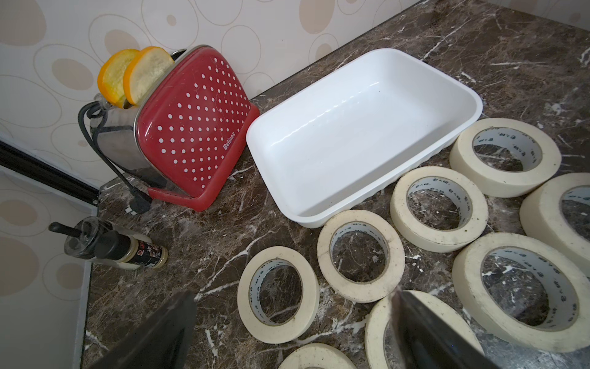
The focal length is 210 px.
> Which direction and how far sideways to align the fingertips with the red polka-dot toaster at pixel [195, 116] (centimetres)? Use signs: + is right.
-16.6
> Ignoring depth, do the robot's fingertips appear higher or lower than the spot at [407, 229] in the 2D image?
lower
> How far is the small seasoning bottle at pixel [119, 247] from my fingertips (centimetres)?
35.2
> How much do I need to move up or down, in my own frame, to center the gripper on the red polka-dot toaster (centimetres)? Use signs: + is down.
-2.5
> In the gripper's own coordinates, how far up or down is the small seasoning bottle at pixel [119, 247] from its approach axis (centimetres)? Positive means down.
13.9
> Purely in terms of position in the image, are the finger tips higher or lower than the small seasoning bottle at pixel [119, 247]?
lower
